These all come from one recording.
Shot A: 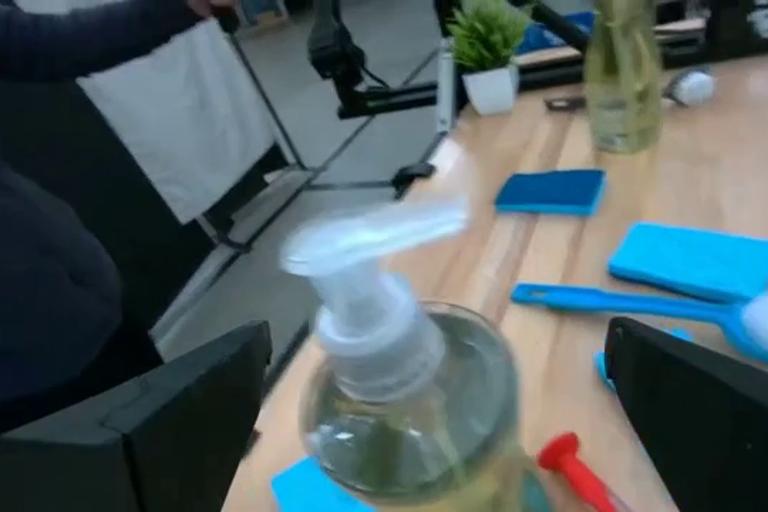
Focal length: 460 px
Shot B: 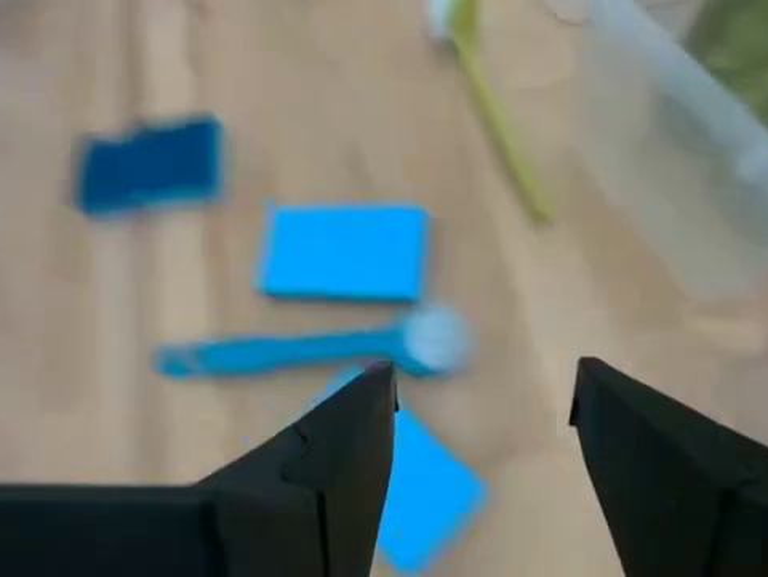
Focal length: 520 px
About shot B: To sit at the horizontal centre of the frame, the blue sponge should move right.
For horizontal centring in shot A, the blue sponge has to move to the left.
